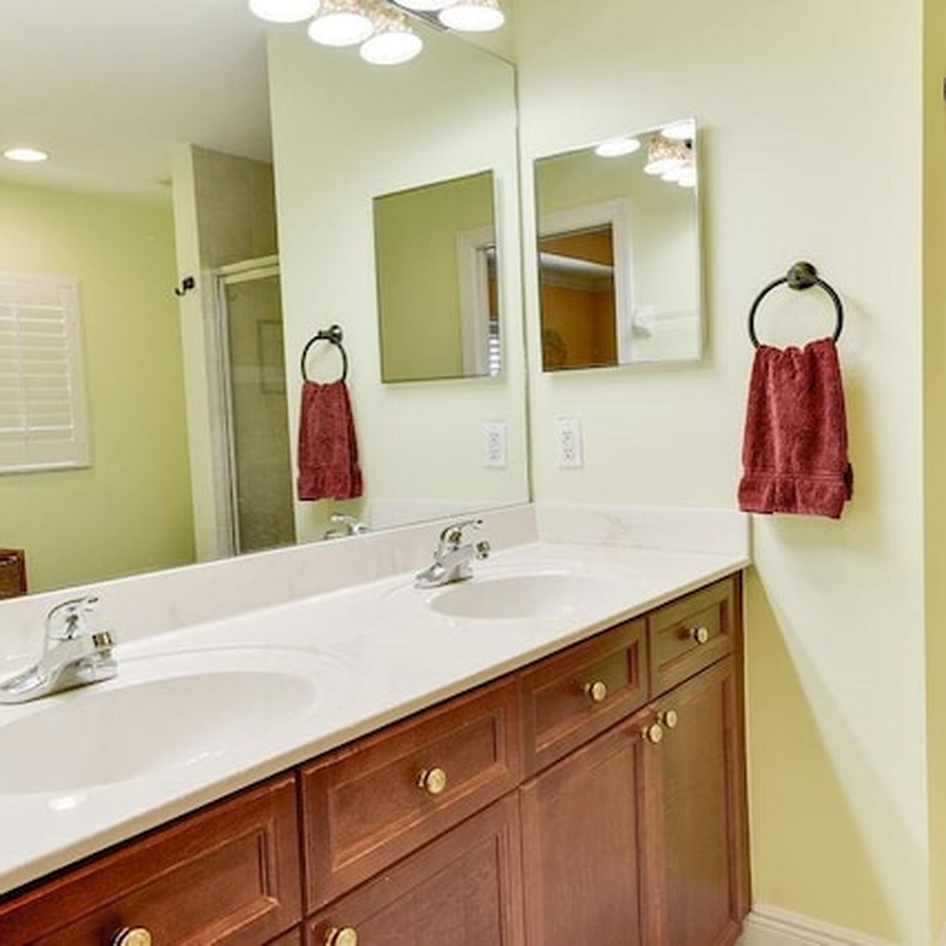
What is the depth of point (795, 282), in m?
1.682
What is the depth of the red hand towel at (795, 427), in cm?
166.9
